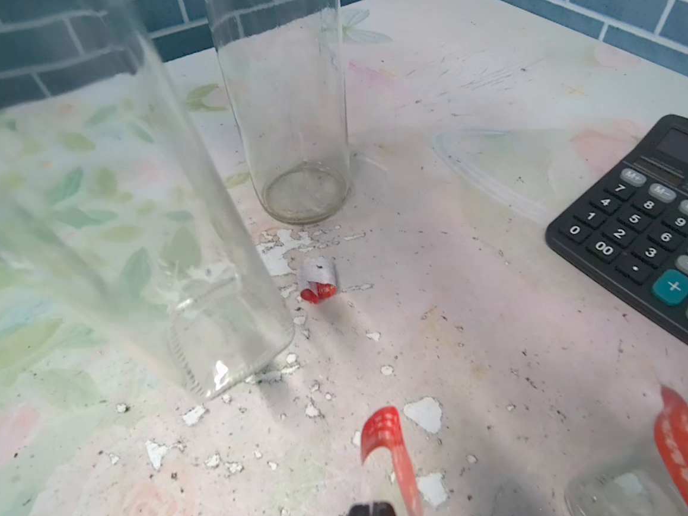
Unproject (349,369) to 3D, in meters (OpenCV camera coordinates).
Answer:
(0.004, 0.062, 0.230)

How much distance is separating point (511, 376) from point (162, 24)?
555mm

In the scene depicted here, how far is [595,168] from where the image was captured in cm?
34.2

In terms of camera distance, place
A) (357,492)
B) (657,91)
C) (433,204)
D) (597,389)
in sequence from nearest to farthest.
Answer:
(357,492) → (597,389) → (433,204) → (657,91)

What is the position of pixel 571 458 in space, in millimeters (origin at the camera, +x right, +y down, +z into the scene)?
(116, 96, 192)

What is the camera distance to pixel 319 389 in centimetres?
22.3

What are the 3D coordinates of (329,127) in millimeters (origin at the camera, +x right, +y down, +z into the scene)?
(-9, -80, 275)

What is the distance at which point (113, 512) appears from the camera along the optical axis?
0.618ft

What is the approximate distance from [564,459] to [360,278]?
0.504ft

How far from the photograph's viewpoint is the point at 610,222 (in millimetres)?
275

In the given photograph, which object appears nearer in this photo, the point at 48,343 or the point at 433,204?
the point at 48,343

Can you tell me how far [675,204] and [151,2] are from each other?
57.5 centimetres

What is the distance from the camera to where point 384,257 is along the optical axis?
0.286m

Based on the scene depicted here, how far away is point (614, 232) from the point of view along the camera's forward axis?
269 millimetres

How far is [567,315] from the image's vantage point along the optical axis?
24.8 centimetres

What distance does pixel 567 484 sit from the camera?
0.602 ft

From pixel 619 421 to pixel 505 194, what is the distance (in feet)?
0.587

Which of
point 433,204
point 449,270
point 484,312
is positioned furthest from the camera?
point 433,204

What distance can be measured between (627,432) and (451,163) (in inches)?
9.09

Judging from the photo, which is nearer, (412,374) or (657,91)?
(412,374)

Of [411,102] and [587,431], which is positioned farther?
[411,102]

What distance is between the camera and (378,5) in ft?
1.962

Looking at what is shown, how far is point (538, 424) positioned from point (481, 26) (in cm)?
49.9
